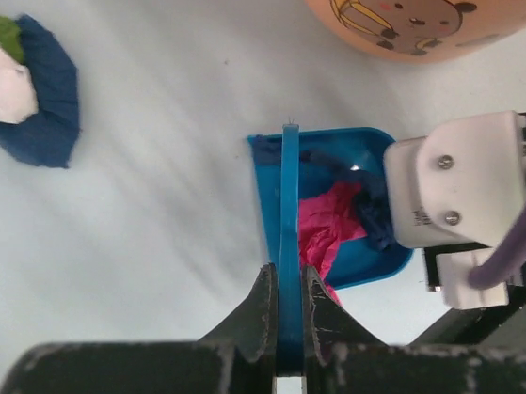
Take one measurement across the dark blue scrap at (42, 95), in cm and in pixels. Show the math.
True span ≈ 8.9 cm
Endpoints: (27, 163), (56, 40)
Span in the image = √((56 − 27)² + (163 − 40)²) = 126 px
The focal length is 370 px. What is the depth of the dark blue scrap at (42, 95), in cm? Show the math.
Depth = focal length × true span / span in the image = 370 × 8.9 / 126 = 26.1 cm
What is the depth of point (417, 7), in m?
0.186
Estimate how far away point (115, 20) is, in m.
0.265
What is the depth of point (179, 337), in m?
0.293
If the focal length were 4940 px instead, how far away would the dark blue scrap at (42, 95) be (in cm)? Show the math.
Depth = focal length × true span / span in the image = 4940 × 8.9 / 126 = 348.9 cm
